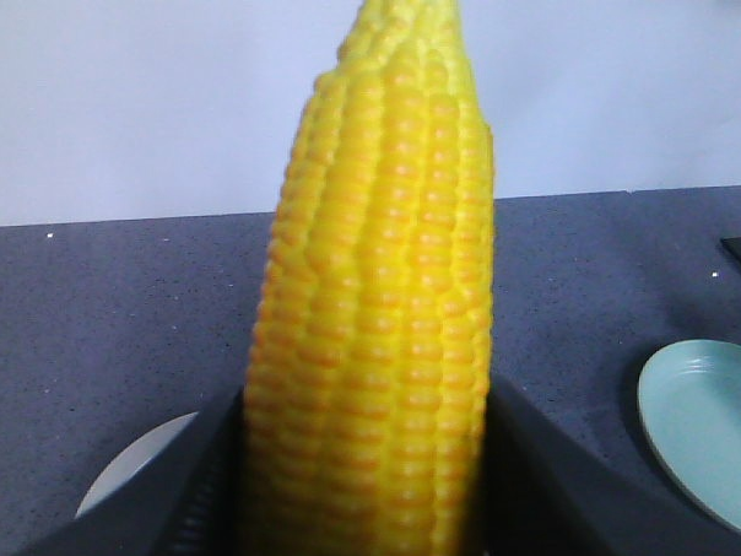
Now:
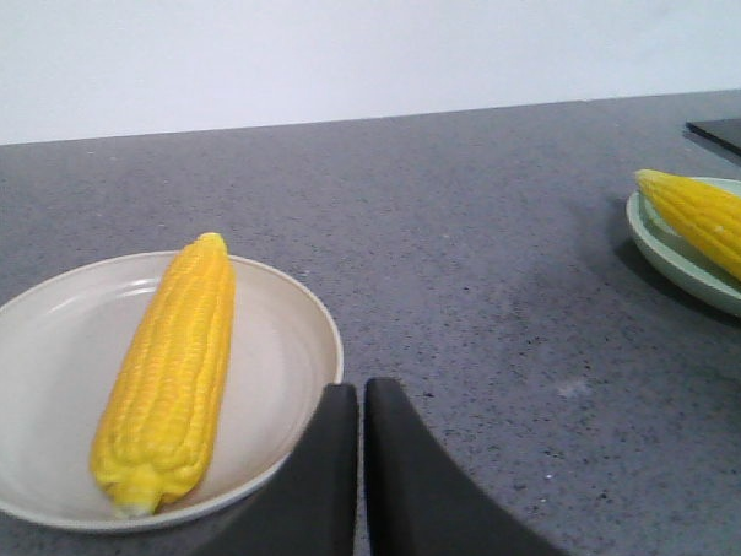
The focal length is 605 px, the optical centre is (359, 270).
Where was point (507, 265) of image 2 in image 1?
hidden
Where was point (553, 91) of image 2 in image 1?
[600, 180]
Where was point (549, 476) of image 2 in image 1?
out of view
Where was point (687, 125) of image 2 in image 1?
[720, 240]
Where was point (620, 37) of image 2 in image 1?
[675, 135]
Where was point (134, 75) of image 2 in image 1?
[209, 171]
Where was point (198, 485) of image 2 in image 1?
out of view
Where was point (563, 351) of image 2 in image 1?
hidden
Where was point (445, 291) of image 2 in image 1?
hidden
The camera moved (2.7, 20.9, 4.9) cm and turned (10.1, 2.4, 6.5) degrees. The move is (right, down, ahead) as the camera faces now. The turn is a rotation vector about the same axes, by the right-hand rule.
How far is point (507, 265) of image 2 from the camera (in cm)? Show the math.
Match in image 1: hidden, so can't triangulate
Depth by eye ≈ 44.1 cm
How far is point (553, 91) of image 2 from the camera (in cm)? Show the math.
Match in image 1: (600, 180)
Lens distortion: small
With the camera's turn undone = (600, 180) rotated by (-10.1, -2.4, -6.5) degrees = (563, 263)
Disparity in y = 263 − 91 = 172 px
Pixels from centre = 263 − 270 = -7 px
Depth = (focal length × move down − pixels from centre × move ahead) / disparity = (605 × 20.9 − (-7) × 4.9) / 172 = (12644.5 − (-34.3)) / 172 = 12678.8 / 172 = 73.7 cm
